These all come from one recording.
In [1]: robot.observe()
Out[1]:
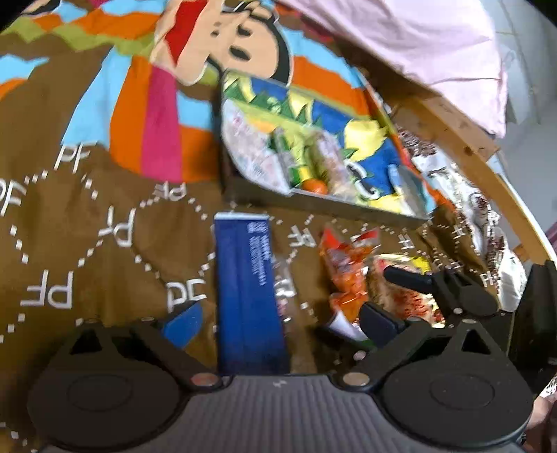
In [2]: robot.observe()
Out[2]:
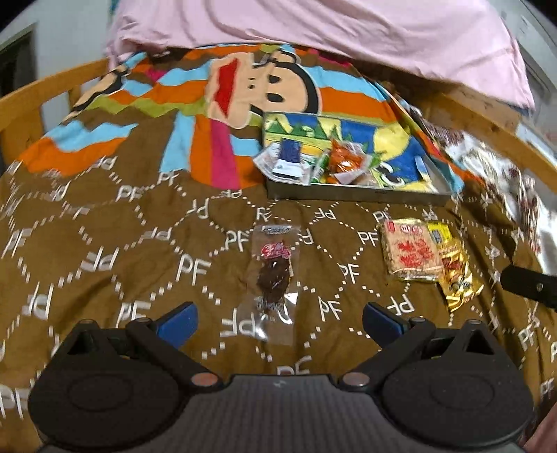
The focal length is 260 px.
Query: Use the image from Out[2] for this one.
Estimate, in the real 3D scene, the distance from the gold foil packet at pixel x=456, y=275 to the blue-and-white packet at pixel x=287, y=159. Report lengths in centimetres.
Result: Approximately 31.0 cm.
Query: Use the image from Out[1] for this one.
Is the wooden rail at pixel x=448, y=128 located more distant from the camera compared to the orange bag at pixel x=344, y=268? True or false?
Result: true
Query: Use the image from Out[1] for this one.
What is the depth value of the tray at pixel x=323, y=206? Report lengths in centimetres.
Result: Around 29.6 cm.
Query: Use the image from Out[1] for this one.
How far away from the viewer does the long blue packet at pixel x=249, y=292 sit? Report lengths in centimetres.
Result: About 16.4 cm.
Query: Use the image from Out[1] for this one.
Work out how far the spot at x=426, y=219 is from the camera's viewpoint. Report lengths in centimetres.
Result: 38.2 cm.
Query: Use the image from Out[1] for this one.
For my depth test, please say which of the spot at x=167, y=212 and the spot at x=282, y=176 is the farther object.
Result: Probably the spot at x=282, y=176.
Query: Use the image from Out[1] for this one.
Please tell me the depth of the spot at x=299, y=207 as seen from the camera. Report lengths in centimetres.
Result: It's 28.5 cm away.
